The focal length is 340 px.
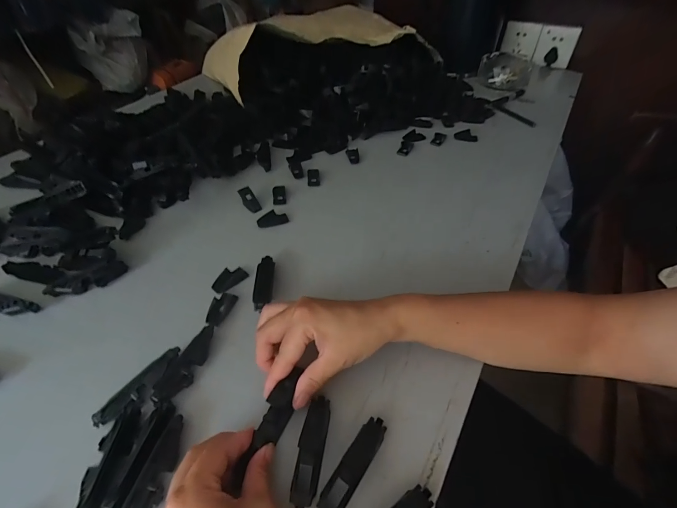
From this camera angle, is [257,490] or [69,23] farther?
[69,23]

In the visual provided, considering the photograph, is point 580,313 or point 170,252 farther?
point 170,252

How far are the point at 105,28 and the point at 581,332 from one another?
6.716 ft

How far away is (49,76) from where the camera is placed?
1433mm

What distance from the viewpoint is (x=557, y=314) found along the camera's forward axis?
29.5 cm

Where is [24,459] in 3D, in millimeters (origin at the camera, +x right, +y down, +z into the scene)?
(-262, 172, 288)

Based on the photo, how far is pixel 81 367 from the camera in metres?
0.34

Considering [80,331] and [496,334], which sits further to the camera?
[80,331]

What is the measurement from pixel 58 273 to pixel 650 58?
118.4cm

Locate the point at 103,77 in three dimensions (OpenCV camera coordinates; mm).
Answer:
(-1107, -833, 1623)

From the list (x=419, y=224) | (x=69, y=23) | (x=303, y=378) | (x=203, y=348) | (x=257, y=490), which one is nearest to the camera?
(x=257, y=490)

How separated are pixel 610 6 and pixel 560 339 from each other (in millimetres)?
948

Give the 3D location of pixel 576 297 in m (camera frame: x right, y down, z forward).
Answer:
(0.211, 0.039, 0.306)

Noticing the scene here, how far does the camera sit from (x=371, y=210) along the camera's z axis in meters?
0.48

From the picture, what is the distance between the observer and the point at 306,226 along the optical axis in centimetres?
45.9

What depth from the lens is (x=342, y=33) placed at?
673mm

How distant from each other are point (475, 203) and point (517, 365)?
10.43 inches

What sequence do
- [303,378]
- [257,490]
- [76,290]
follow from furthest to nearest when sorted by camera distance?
[76,290] → [303,378] → [257,490]

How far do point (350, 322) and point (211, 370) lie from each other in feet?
0.49

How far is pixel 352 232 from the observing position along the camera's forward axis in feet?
1.48

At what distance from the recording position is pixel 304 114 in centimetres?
63.5

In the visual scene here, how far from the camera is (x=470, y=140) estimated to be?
0.62 m

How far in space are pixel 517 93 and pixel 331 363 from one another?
748 mm
